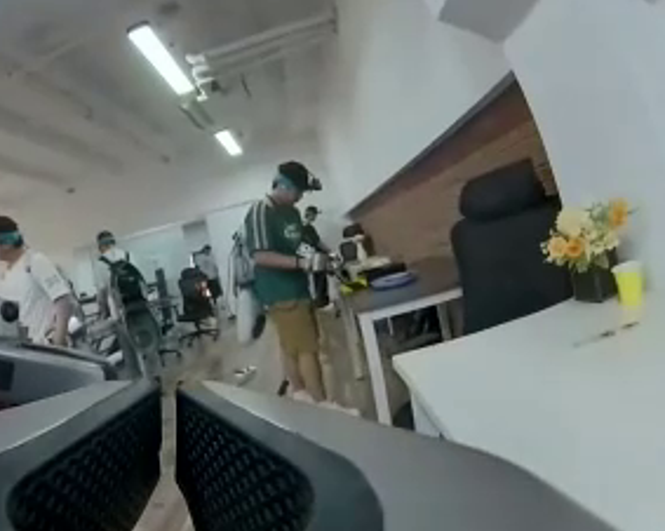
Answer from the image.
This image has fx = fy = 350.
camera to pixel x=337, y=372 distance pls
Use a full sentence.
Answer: From where the picture was taken, pixel x=337, y=372 is about 2.99 metres away.
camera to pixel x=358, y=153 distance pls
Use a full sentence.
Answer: From where the picture was taken, pixel x=358, y=153 is about 3.67 metres away.
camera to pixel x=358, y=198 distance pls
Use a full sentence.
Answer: From where the picture was taken, pixel x=358, y=198 is about 4.36 metres away.
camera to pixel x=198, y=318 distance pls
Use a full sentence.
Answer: From where the picture was taken, pixel x=198, y=318 is about 4.51 metres away.
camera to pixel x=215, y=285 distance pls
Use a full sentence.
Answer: From where the picture was taken, pixel x=215, y=285 is about 4.59 metres away.
